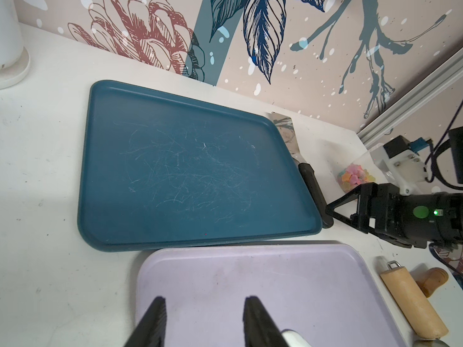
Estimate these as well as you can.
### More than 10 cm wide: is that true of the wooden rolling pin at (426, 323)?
no

